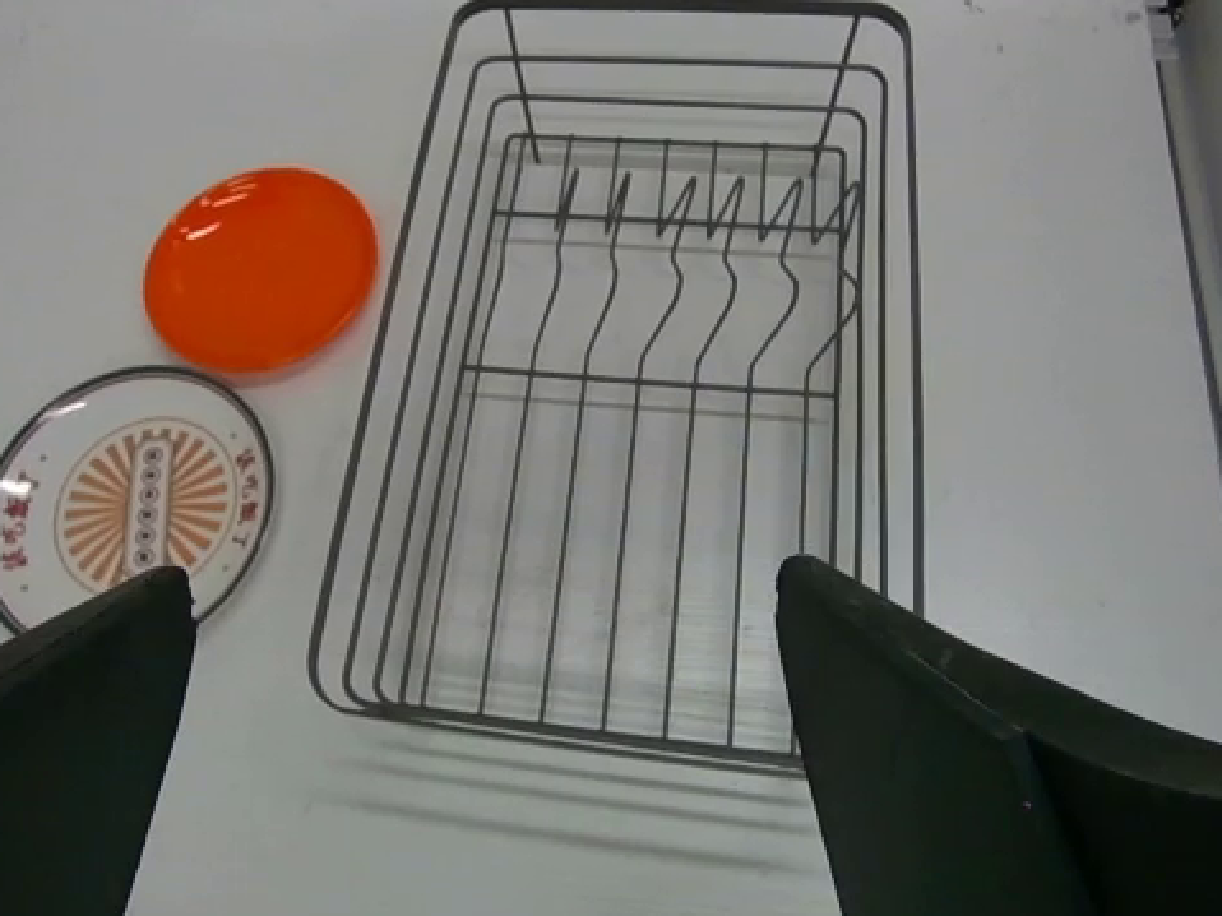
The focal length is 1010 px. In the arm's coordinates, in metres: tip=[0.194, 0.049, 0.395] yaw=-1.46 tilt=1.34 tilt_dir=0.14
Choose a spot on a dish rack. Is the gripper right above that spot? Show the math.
Dish rack: pixel (646, 378)
Spot straight below the gripper: (606, 843)
Offset right in the image: about 0.036 m
Offset up in the image: about 0.250 m
Image right, in the arm's axes = (cos(yaw), sin(yaw)) = (cos(-1.46), sin(-1.46)) = (0.111, -0.994)
Image up, in the arm's axes = (-sin(yaw), cos(yaw)) = (0.994, 0.111)
Move = offset right * image right + offset up * image up = 0.036 * (0.111, -0.994) + 0.250 * (0.994, 0.111) = (0.252, -0.008) m
New position = tip + move = (0.194, 0.049) + (0.252, -0.008) = (0.446, 0.041) m
Distance to move = sqrt(0.252^2 + (-0.008)^2) = 0.252 m
Lined up (within 0.02 m)? 0.252 >= 0.02, so no
